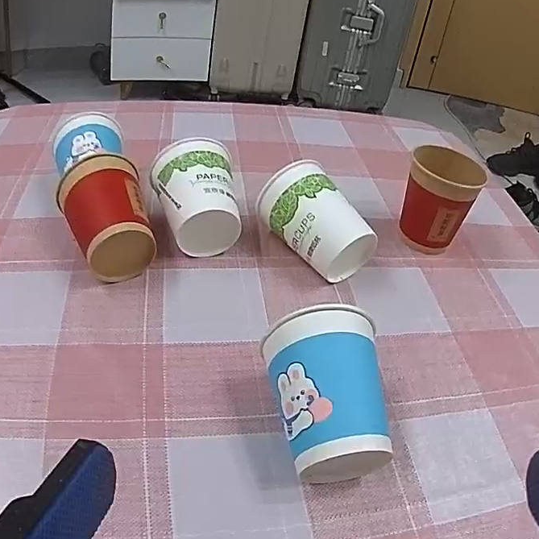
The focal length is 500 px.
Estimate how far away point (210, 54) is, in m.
1.527
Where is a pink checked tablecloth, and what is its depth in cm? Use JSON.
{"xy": [188, 522], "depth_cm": 24.8}
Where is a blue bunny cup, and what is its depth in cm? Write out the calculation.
Pixel: (329, 397)
Endpoints: (311, 306), (341, 481)
Size in the image = sqrt((341 - 311)^2 + (481 - 306)^2) = 178 px
True size: about 10.0 cm
Distance from the camera = focal length * true size / size in the image = 500 * 10.0 / 178 = 28.1 cm
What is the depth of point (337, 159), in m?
0.569
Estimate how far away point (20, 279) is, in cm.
34.6
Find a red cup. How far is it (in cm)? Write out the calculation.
Pixel: (442, 209)
Endpoints: (405, 192), (473, 204)
Size in the image = sqrt((473 - 405)^2 + (204 - 192)^2) = 69 px
True size: about 6.2 cm
Distance from the camera = focal length * true size / size in the image = 500 * 6.2 / 69 = 44.9 cm
